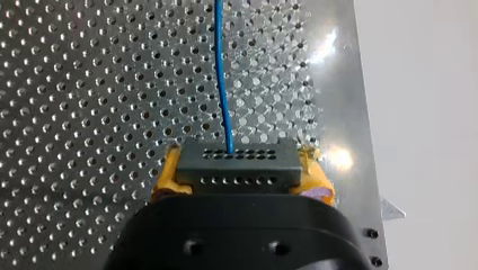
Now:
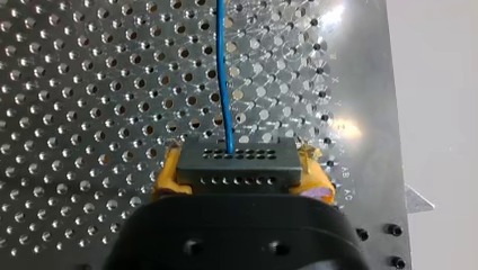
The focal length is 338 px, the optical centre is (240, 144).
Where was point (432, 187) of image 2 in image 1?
[403, 198]
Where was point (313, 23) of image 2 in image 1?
[302, 66]
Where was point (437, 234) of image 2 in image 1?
[410, 238]
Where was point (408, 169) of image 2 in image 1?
[383, 183]
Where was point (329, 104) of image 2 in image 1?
[316, 129]
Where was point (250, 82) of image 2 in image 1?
[253, 112]
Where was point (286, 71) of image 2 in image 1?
[281, 103]
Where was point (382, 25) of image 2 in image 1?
[357, 67]
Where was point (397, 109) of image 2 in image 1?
[371, 134]
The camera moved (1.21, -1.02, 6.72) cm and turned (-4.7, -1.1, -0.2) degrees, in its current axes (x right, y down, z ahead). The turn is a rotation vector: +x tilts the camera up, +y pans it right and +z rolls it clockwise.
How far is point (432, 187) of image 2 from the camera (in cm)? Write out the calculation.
In image 1: (403, 198)
Lens distortion: small
Corrected for the turn = (403, 198) rotated by (4.7, 1.1, 0.2) degrees = (409, 171)
Parallax in x = 409 - 432 = -23 px
Pixels from centre = 409 - 240 = 169 px
Depth = (focal length * move right - pixels from centre * move ahead) / parallax = (338 * 1.21 - 169 * 6.72) / (-23) = (408.98 - 1135.68) / (-23) = -726.7 / (-23) = 31.6 cm
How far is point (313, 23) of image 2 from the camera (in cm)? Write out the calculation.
In image 1: (302, 66)
Lens distortion: small
Corrected for the turn = (302, 66) rotated by (4.7, 1.1, 0.2) degrees = (311, 36)
Parallax in y = 36 - 23 = 13 px
Pixels from centre = 36 - 144 = -108 px
Depth = (focal length * move down - pixels from centre * move ahead) / parallax = (338 * (-1.02) - (-108) * 6.72) / 13 = (-344.76 - (-725.76)) / 13 = 381 / 13 = 29.3 cm
